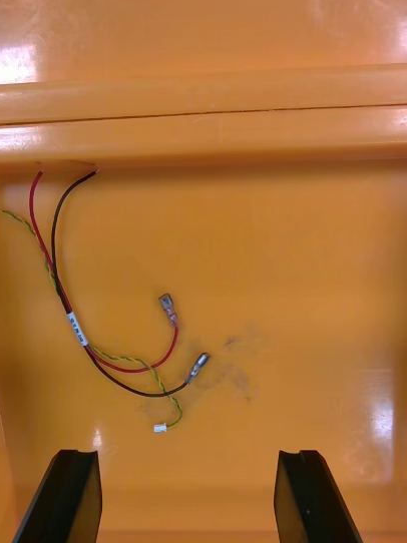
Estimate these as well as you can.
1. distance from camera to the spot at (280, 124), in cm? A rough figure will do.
16
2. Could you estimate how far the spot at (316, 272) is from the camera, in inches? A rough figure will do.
10
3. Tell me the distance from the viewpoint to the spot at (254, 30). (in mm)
208
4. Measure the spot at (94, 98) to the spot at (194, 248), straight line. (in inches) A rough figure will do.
4
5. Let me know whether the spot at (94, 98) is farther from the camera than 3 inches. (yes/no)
Yes
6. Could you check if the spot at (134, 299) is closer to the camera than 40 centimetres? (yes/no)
Yes
